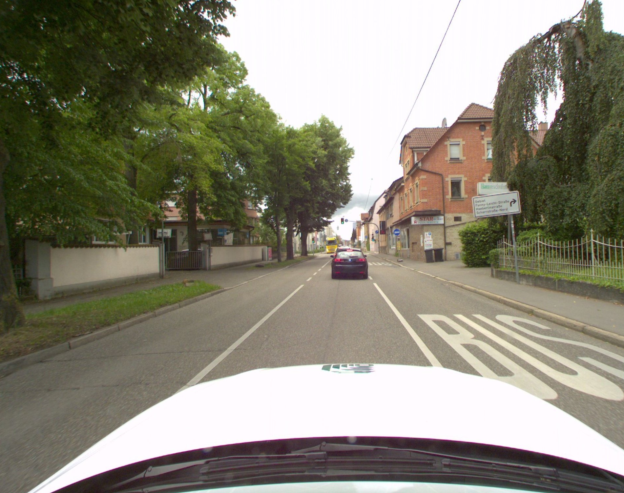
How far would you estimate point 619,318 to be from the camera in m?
5.28

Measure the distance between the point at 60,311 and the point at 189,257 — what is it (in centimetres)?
1550

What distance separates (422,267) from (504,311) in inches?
538

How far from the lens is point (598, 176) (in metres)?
9.08

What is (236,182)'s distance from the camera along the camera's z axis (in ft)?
70.5

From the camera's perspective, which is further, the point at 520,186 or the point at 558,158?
the point at 520,186

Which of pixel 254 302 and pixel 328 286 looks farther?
pixel 328 286

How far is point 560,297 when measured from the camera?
25.0 feet

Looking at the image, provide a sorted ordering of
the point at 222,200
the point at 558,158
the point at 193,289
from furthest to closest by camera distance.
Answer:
1. the point at 222,200
2. the point at 558,158
3. the point at 193,289

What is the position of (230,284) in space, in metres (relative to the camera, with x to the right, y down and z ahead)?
(-3.44, 1.65, 14.29)

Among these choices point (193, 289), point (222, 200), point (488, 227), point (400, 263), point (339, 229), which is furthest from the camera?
point (339, 229)

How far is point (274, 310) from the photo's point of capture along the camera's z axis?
7.76m

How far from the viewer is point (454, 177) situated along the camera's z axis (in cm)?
2421

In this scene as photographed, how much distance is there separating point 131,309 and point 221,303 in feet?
7.37

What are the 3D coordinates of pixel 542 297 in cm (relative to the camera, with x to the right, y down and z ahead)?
(606, 132, 776)

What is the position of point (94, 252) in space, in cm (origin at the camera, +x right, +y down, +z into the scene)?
(-835, 21, 1331)

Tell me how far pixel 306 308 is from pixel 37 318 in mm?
5073

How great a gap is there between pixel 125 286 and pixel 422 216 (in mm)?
19734

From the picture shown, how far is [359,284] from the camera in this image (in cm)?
1258

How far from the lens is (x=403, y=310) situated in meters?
7.26

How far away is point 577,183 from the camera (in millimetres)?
12012

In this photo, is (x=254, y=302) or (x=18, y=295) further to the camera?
(x=254, y=302)

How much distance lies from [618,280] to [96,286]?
1685cm
